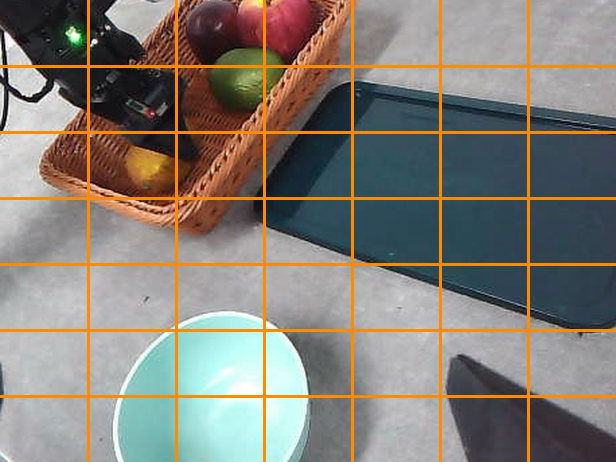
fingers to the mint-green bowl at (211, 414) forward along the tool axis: 23.1 centimeters
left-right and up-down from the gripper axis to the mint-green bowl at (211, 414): Left 0.9 centimeters, down 19.1 centimeters
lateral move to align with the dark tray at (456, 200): Right 16.4 centimeters
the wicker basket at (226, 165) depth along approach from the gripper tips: 33.8 centimeters
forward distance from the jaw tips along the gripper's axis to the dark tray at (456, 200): 30.6 centimeters
